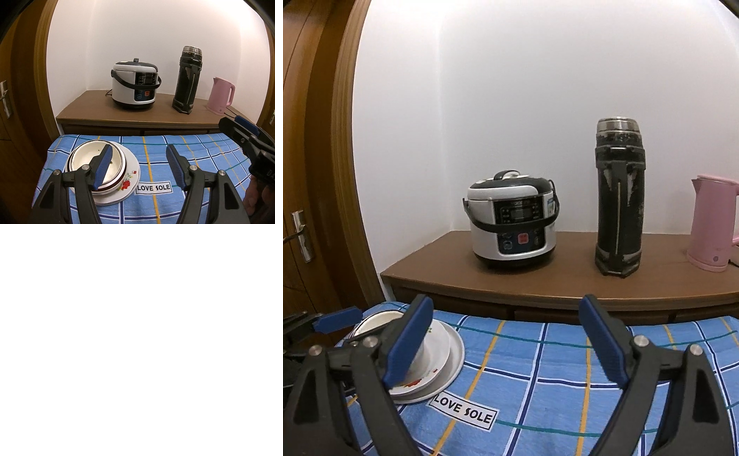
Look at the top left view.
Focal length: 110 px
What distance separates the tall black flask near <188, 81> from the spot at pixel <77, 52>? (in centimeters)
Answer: Just about 60.2 centimeters.
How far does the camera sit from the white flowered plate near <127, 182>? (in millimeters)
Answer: Depth: 200 millimeters.
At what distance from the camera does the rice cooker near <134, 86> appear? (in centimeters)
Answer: Maybe 38.6 centimeters.
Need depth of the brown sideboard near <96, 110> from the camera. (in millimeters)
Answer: I'd estimate 433 millimeters.
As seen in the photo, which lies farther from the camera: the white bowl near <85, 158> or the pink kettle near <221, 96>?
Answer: The pink kettle is further away.
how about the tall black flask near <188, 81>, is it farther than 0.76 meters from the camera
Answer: No.
